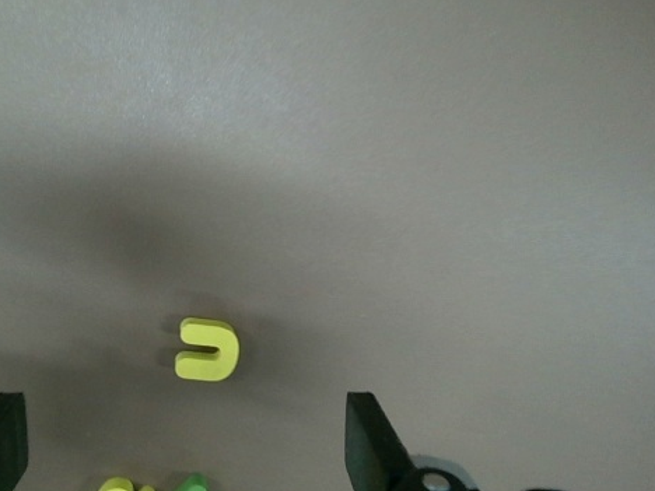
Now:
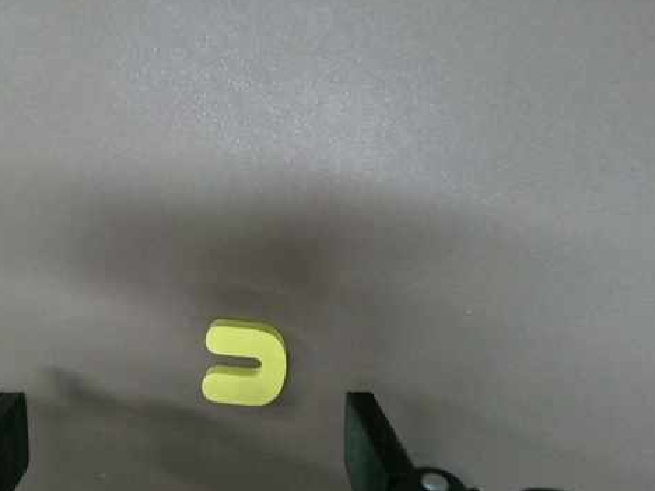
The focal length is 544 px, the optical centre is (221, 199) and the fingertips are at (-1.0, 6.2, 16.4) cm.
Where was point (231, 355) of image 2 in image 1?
[199, 345]
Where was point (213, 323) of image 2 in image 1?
[185, 321]
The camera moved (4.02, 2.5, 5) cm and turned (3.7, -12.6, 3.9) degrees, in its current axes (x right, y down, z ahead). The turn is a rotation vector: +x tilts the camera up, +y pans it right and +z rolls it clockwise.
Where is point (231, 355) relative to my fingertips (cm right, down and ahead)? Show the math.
In image 1: (199, 345)
Lens distortion: small
Without the rotation = (199, 345) rotated by (-3.7, 12.6, -3.9) degrees = (332, 383)
Disparity in x = 332 − 231 = 101 px
Pixels from centre = 332 − 221 = 111 px
Depth = (focal length × move right − pixels from centre × move ahead) ÷ disparity = (544 × 4.02 − 111 × 5) ÷ 101 = (2186.88 − 555) ÷ 101 = 1631.88 ÷ 101 = 16.2 cm
Right of the camera = (x − centre x) × depth ÷ focal length = (231 − 221) × 16.2 ÷ 544 = 0.3 cm
Down from the camera = (y − centre y) × depth ÷ focal length = (355 − 199) × 16.2 ÷ 544 = 4.6 cm
Offset = (right, down, depth) − fingertips = (0.3, 4.6, 16.2) − (-1.0, 6.2, 16.4) = (1.3, -1.6, -0.2) cm
Would the fingertips close on that exact spot? maybe
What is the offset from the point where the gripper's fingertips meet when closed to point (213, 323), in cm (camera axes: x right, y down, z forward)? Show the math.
In image 1: (185, 321)
Lens distortion: small
Without the rotation = (185, 321) rotated by (-3.7, 12.6, -3.9) degrees = (316, 358)
Disparity in x = 316 − 213 = 103 px
Pixels from centre = 316 − 221 = 95 px
Depth = (focal length × move right − pixels from centre × move ahead) ÷ disparity = (544 × 4.02 − 95 × 5) ÷ 103 = (2186.88 − 475) ÷ 103 = 1711.88 ÷ 103 = 16.6 cm
Right of the camera = (x − centre x) × depth ÷ focal length = (213 − 221) × 16.6 ÷ 544 = -0.2 cm
Down from the camera = (y − centre y) × depth ÷ focal length = (323 − 199) × 16.6 ÷ 544 = 3.8 cm
Offset = (right, down, depth) − fingertips = (-0.2, 3.8, 16.6) − (-1.0, 6.2, 16.4) = (0.8, -2.4, 0.2) cm
Would the fingertips close on that exact spot? no
